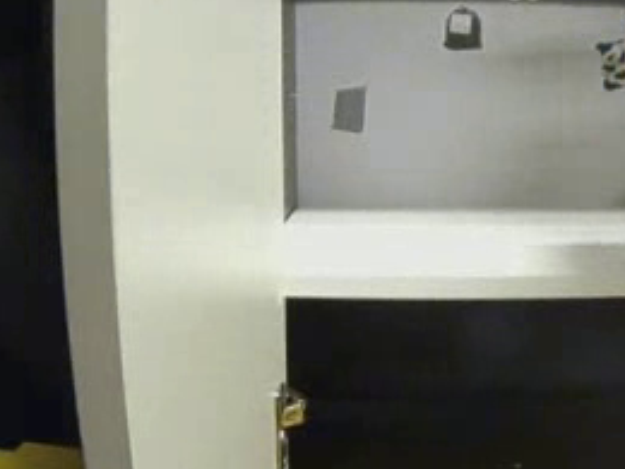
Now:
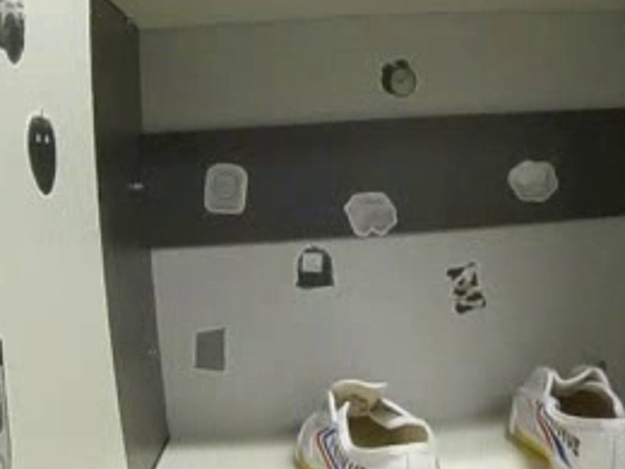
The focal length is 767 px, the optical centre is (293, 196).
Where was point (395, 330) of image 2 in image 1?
[541, 100]
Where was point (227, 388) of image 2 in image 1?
[362, 151]
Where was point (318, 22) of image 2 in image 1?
out of view
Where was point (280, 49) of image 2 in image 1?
out of view
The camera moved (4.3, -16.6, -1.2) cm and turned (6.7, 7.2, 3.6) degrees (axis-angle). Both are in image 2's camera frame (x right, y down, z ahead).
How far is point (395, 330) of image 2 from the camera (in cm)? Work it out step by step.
In image 1: (541, 100)
Lens distortion: too large to triangulate
Depth by eye ~ 71.8 cm
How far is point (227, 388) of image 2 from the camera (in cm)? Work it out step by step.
In image 1: (362, 151)
Lens distortion: too large to triangulate
Depth by eye ~ 71.7 cm
